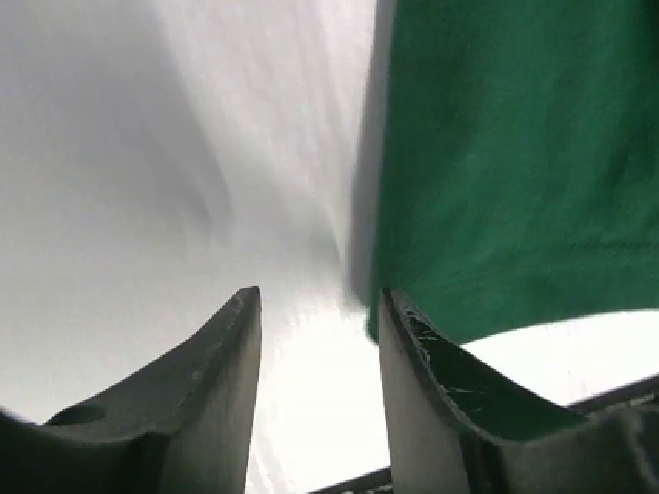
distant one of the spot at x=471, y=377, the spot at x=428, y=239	the spot at x=428, y=239
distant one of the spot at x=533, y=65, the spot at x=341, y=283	the spot at x=341, y=283
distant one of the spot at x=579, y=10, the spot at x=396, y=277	the spot at x=396, y=277
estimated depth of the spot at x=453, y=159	15 centimeters
